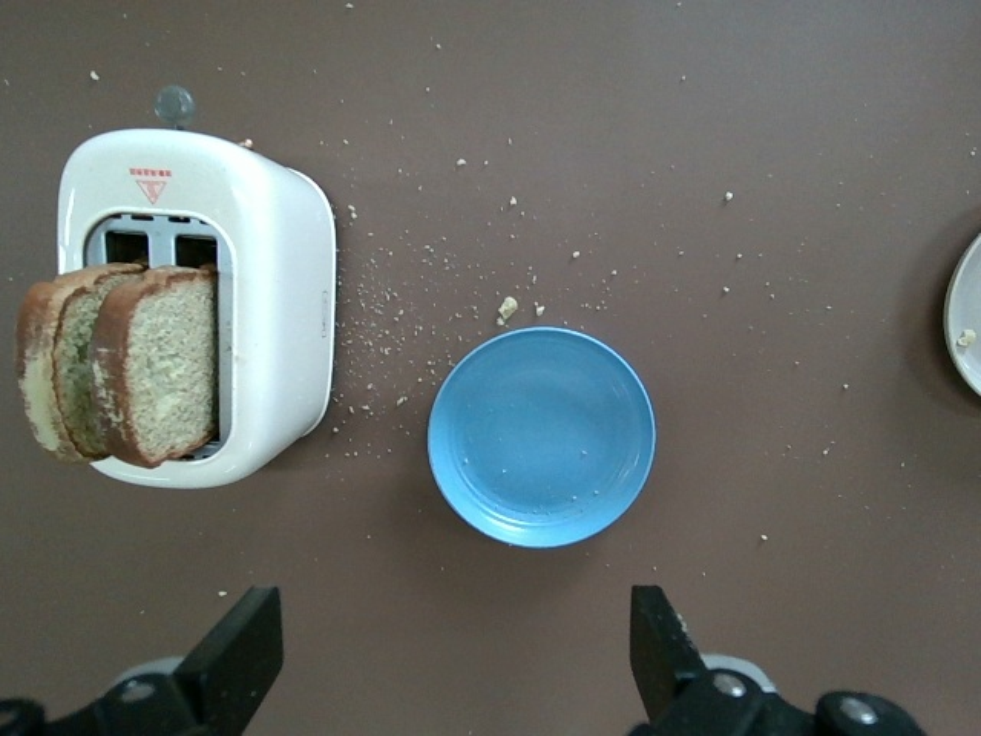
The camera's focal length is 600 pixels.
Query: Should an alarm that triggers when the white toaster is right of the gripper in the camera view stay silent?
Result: yes
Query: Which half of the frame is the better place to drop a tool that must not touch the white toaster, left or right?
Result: right
